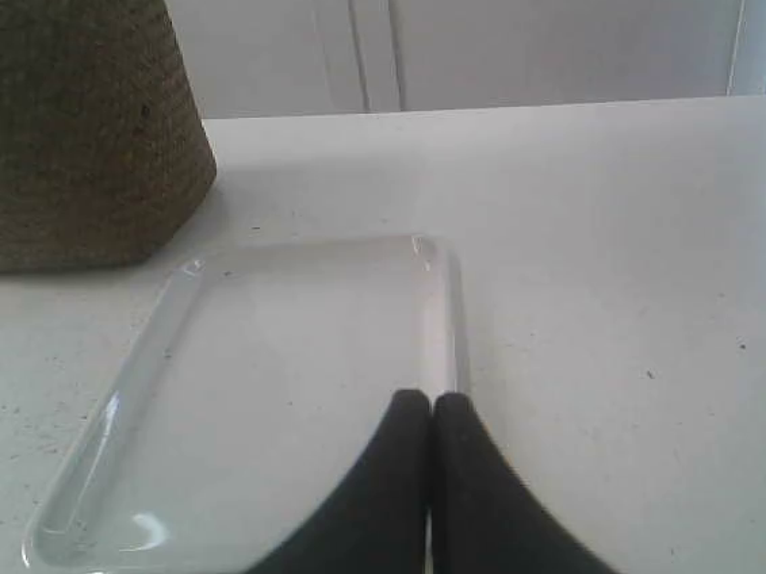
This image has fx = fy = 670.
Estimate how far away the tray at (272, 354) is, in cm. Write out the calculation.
Real span ≈ 30.3 cm
Edges: (36, 573), (422, 237)
Span in pixels = √((422 - 36)² + (573 - 237)²) = 512 px
Distance from the camera = focal length × real span / span in pixels = 670 × 30.3 / 512 = 39.7 cm
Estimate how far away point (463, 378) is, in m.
0.374
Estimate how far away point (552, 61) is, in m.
1.022
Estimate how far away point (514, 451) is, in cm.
32.7
